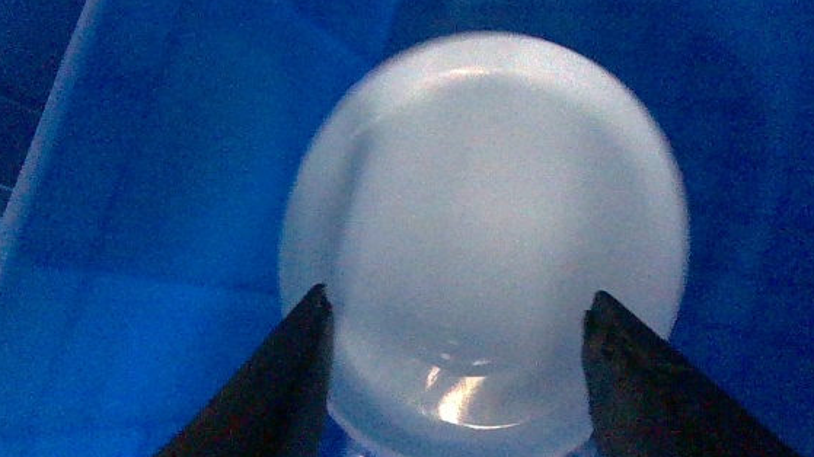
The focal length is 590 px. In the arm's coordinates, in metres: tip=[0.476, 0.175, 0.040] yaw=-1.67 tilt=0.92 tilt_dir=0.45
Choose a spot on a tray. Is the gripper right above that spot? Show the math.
Tray: pixel (487, 232)
Where the gripper would land: (653, 305)
Offset right in the picture ≈ -0.076 m
Offset up in the picture ≈ 0.033 m
Picture right, in the arm's axes = (cos(yaw), sin(yaw)) = (cos(-1.67), sin(-1.67)) = (-0.099, -0.995)
Picture up, in the arm's axes = (-sin(yaw), cos(yaw)) = (0.995, -0.099)
Move = offset right * picture right + offset up * picture up = -0.076 * (-0.099, -0.995) + 0.033 * (0.995, -0.099) = (0.040, 0.072) m
Target = tip + move = (0.476, 0.175) + (0.040, 0.072) = (0.516, 0.247) m
Length of the move = sqrt(0.040^2 + 0.072^2) = 0.082 m
Lined up (within 0.02 m)? 0.082 >= 0.02, so no
